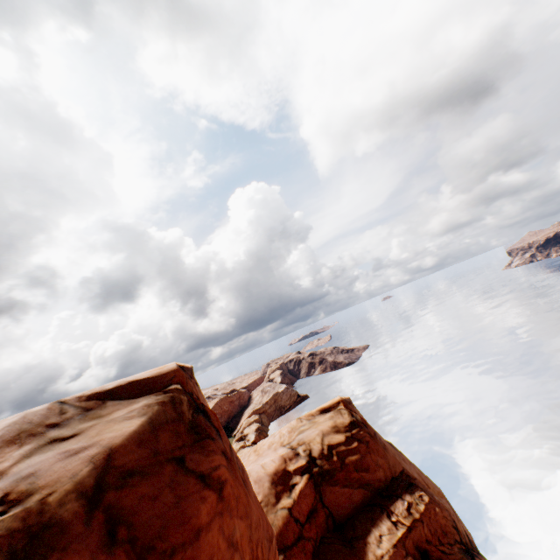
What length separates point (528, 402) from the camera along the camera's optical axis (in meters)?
45.6

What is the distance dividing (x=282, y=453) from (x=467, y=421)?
4378 cm

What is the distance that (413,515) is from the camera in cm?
1614

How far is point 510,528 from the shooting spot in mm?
28156

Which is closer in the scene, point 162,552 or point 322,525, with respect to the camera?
point 162,552

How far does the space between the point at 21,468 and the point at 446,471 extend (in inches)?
1949

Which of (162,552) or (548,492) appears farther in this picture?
(548,492)

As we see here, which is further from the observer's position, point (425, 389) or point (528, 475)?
point (425, 389)

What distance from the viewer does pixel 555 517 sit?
90.1 feet

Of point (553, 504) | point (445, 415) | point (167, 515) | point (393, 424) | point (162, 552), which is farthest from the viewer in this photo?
point (393, 424)

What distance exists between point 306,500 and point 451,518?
9.11m

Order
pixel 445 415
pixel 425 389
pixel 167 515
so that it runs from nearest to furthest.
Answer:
1. pixel 167 515
2. pixel 445 415
3. pixel 425 389

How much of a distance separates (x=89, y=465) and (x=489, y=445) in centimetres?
5242

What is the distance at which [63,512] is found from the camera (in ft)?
15.3

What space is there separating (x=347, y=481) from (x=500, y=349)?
2837 inches

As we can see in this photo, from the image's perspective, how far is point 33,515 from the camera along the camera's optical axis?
14.6 feet

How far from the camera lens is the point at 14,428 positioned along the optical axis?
6.34m

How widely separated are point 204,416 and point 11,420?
174 inches

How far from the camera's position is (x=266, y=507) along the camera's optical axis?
15.5 metres

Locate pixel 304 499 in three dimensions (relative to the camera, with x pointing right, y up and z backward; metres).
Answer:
(1.40, -12.72, -16.25)

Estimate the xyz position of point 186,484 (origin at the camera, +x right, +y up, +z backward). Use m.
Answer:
(-2.00, -4.40, -6.02)

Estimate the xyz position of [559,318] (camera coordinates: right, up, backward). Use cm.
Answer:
(7214, -1005, -7225)

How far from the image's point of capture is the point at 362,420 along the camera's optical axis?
23.3 metres
